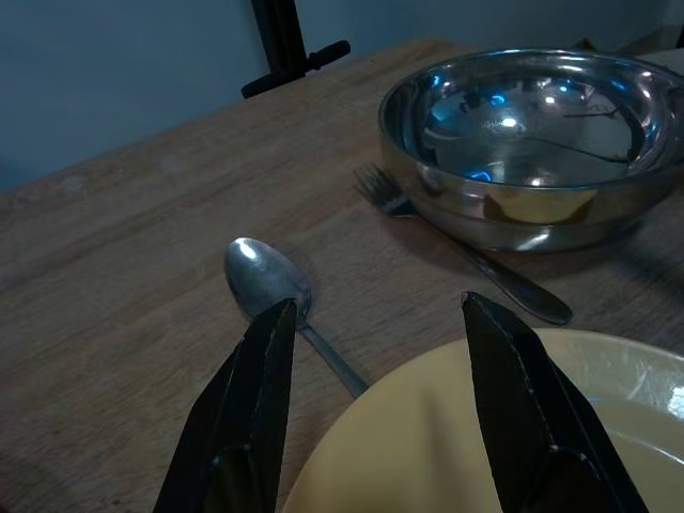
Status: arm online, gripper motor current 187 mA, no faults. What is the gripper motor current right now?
187 mA
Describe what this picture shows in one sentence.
A gripper's two fingers reach over a plate on a table, with a spoon, a fork and a shiny bowl nearby.
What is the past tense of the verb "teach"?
Taught
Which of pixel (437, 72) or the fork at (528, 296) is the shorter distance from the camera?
The nearer one is the fork at (528, 296).
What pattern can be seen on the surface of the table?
Wood grain
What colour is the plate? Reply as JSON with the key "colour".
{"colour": "yellow"}
